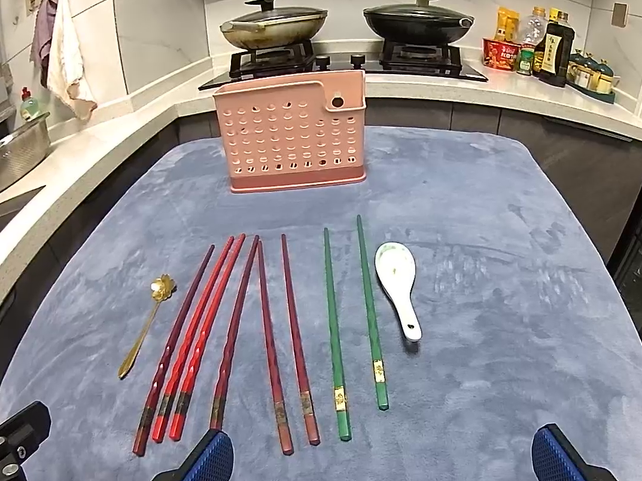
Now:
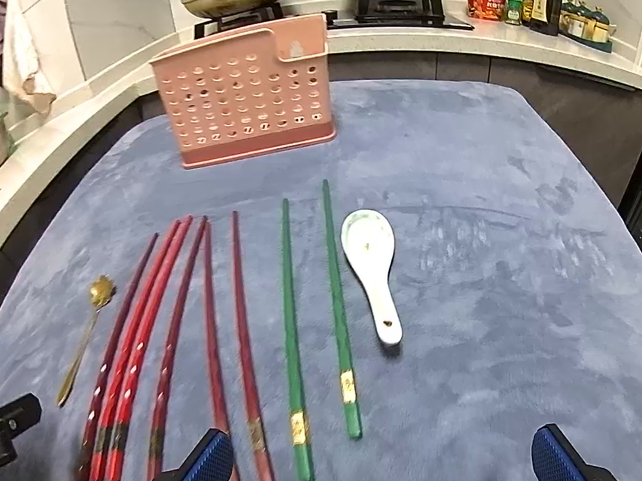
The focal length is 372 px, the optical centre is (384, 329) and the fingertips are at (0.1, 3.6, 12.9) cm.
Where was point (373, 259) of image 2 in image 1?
[399, 281]
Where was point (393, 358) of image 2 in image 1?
[413, 354]
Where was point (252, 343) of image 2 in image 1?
[301, 338]
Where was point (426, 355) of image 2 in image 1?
[437, 353]
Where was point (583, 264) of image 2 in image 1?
[564, 294]
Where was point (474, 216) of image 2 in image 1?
[478, 252]
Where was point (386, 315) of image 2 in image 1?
[410, 320]
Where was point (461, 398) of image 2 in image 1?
[463, 385]
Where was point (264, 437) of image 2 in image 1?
[311, 405]
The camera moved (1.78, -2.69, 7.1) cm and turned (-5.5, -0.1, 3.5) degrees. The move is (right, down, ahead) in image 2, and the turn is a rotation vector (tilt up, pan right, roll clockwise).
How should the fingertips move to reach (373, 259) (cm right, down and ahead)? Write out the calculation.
Match in image 1: (399, 281)
Lens distortion: small
Without the rotation = (399, 281) rotated by (5.5, 0.1, -3.5) degrees = (396, 243)
Disparity in x = 396 - 373 = 23 px
Pixels from centre = 396 - 384 = 12 px
Depth = (focal length * move right - pixels from centre * move ahead) / disparity = (372 * 1.78 - 12 * 7.1) / 23 = (662.16 - 85.2) / 23 = 576.96 / 23 = 25.1 cm
Right of the camera = (x - centre x) * depth / focal length = (373 - 384) * 25.1 / 372 = -0.7 cm
Down from the camera = (y - centre y) * depth / focal length = (259 - 329) * 25.1 / 372 = -4.7 cm
Offset = (right, down, depth) - fingertips = (-0.7, -4.7, 25.1) - (0.1, 3.6, 12.9) = (-0.8, -8.3, 12.2) cm
Is that point where the fingertips would close? no
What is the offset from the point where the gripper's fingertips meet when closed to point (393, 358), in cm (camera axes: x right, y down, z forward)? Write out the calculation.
Match in image 1: (413, 354)
Lens distortion: small
Without the rotation = (413, 354) rotated by (5.5, 0.1, -3.5) degrees = (414, 316)
Disparity in y = 316 - 358 = -42 px
Pixels from centre = 316 - 329 = -13 px
Depth = (focal length * move down - pixels from centre * move ahead) / disparity = (372 * (-2.69) - (-13) * 7.1) / (-42) = (-1000.68 - (-92.3)) / (-42) = -908.38 / (-42) = 21.6 cm
Right of the camera = (x - centre x) * depth / focal length = (393 - 384) * 21.6 / 372 = 0.5 cm
Down from the camera = (y - centre y) * depth / focal length = (358 - 329) * 21.6 / 372 = 1.7 cm
Offset = (right, down, depth) - fingertips = (0.5, 1.7, 21.6) - (0.1, 3.6, 12.9) = (0.4, -1.9, 8.7) cm
Is that point where the fingertips would close? no
